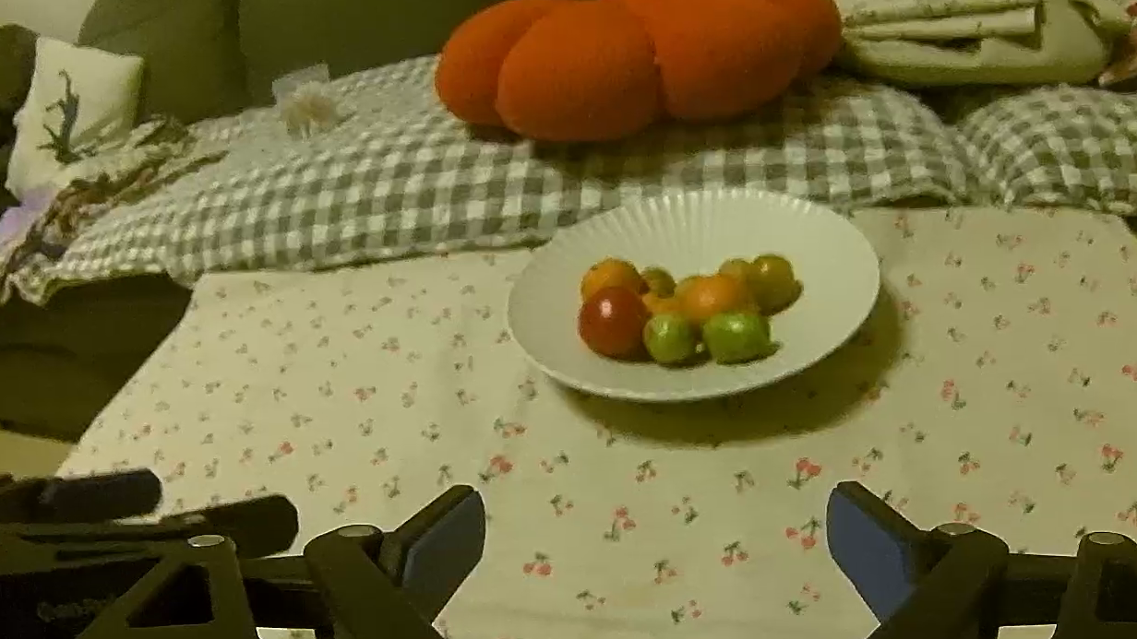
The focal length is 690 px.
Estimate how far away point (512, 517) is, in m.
0.315
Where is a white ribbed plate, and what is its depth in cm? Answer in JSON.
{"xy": [684, 231], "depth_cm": 46.4}
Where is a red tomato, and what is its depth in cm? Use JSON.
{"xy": [612, 319], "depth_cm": 36.2}
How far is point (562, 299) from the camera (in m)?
0.417
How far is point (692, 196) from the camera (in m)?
0.476
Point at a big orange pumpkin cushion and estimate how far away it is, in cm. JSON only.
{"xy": [597, 56], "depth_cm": 47.4}
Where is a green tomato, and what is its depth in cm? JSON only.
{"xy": [736, 336], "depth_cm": 34.3}
